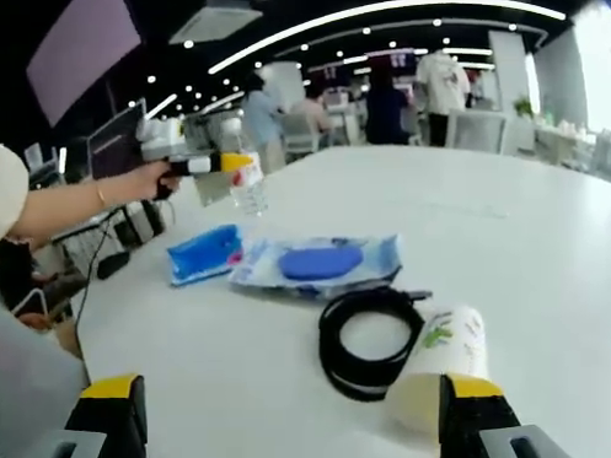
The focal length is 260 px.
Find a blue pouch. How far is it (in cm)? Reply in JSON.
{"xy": [213, 252], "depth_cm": 40.3}
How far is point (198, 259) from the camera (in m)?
0.402
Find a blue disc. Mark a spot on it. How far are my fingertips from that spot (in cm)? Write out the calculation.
Where the fingertips would meet: at (312, 371), depth ≈ 12.8 cm
Blue disc: at (316, 263), depth ≈ 32.5 cm
Forward = object depth - fingertip depth = 32.5 - 12.8 = 19.7 cm
Right of the fingertips ≈ 2.1 cm
Down from the fingertips ≈ -5.7 cm
Straight-line distance = √(forward² + right² + down²) = √(19.7² + 2.1² + (-5.7)²) = 20.6 cm
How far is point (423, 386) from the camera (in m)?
0.124
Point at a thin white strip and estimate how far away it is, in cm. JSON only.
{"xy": [234, 58], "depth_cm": 390.3}
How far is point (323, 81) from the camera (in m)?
2.812
